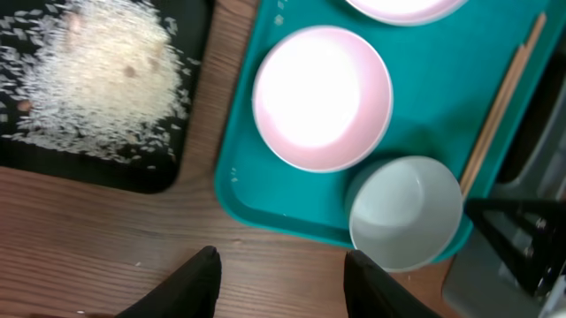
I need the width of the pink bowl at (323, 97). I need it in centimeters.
About 12.1 cm.
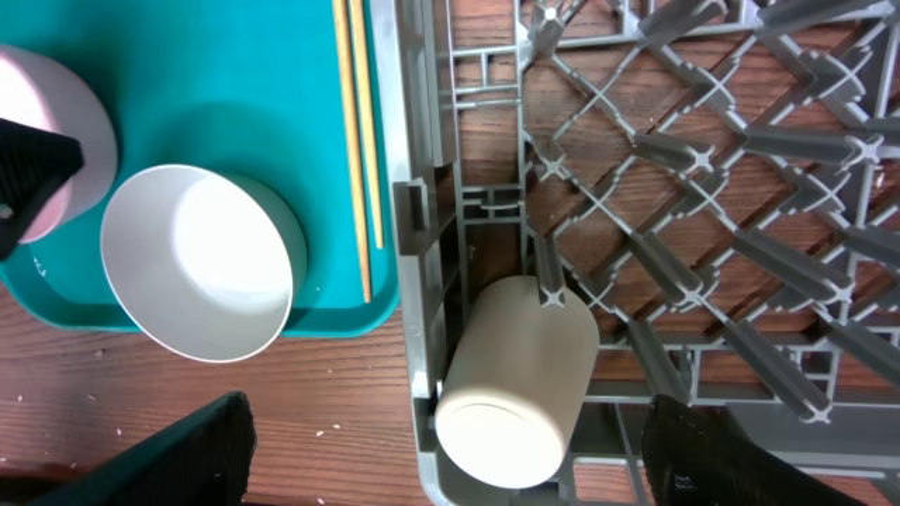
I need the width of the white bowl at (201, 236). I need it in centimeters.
About 12.1 cm.
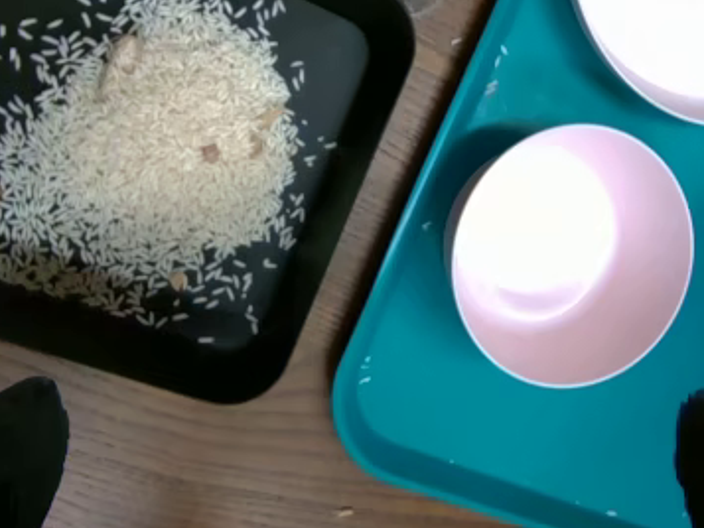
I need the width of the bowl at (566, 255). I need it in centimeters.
About 11.5 cm.
